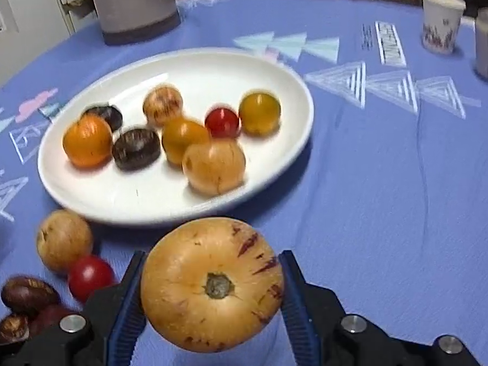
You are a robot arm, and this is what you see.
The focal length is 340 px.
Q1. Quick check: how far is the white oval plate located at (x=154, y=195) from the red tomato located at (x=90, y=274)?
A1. 88 mm.

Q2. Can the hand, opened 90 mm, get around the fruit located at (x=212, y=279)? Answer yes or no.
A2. Yes.

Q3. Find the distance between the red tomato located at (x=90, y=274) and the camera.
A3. 193 mm.

